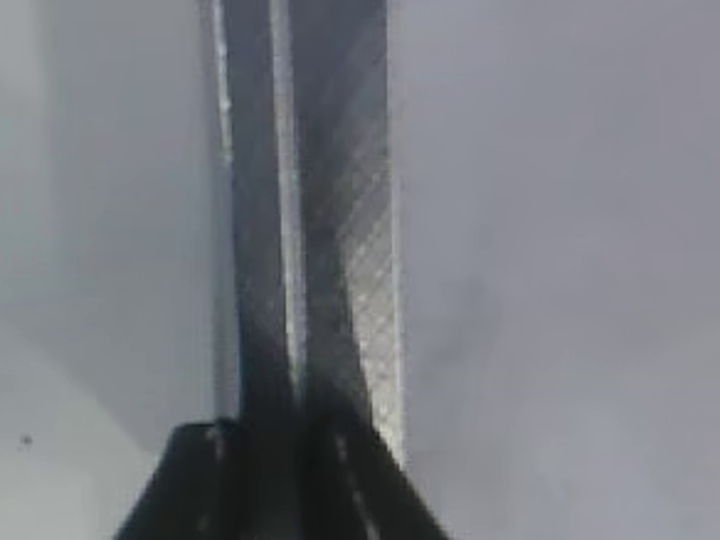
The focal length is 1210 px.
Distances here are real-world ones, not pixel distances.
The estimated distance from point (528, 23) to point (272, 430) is 0.049m.
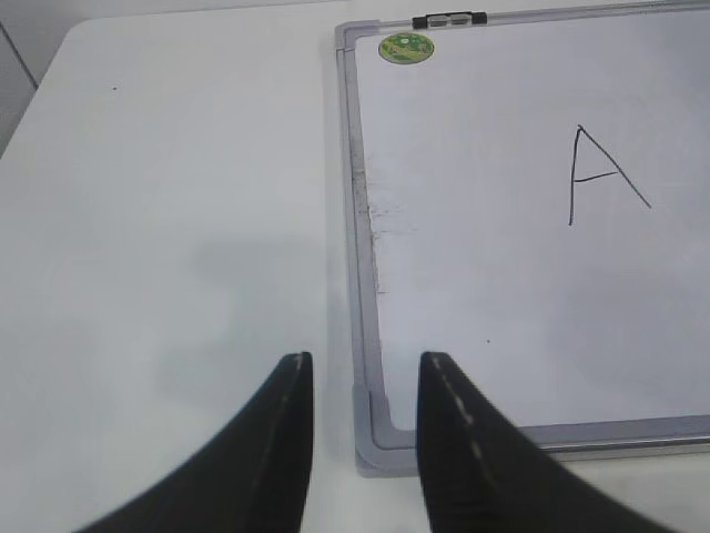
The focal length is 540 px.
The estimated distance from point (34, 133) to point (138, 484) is 0.345m.
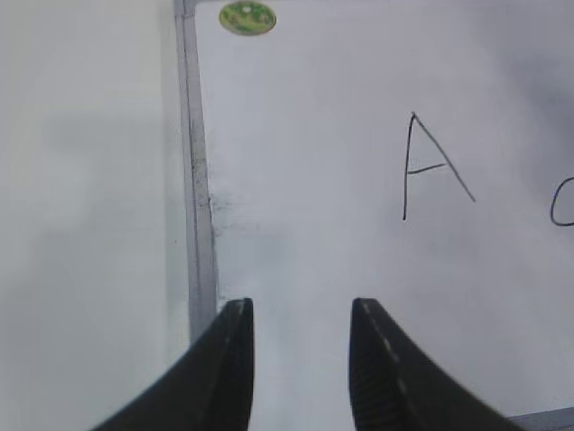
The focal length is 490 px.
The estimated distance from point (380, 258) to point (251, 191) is 0.107m.
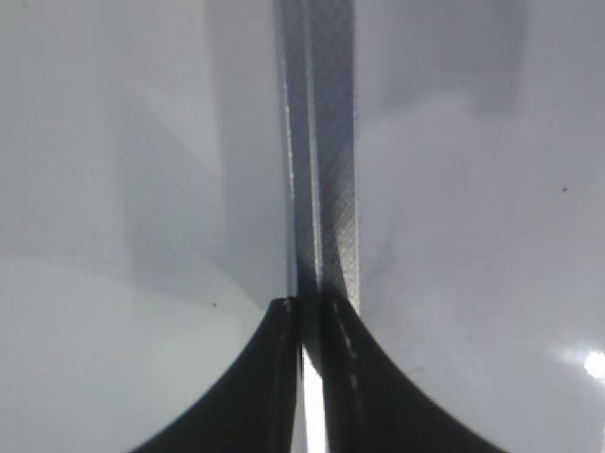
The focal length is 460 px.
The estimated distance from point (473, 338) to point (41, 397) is 0.123m.
